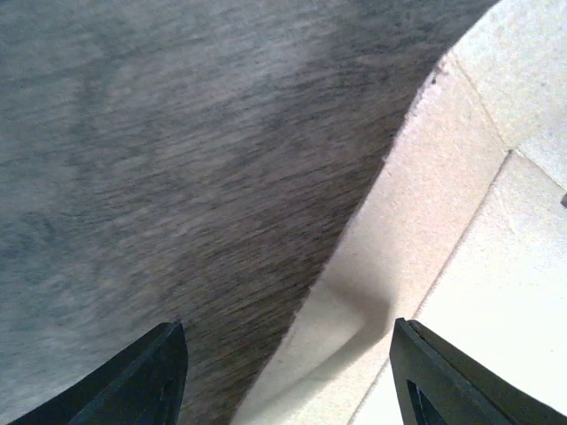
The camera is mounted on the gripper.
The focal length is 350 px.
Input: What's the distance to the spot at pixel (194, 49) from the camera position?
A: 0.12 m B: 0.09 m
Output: B
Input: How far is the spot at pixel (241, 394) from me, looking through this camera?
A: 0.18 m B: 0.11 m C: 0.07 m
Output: B
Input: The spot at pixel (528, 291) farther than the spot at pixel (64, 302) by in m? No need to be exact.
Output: 0.03 m
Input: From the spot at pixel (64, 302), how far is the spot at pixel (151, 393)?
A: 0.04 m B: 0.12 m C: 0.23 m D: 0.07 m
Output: A
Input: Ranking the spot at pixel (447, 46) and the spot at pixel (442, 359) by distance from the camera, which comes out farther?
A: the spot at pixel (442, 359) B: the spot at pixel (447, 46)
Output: B
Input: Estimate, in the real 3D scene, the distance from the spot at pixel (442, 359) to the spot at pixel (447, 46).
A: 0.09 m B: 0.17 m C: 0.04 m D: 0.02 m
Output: A
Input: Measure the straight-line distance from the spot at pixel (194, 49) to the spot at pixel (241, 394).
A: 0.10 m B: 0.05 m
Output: A
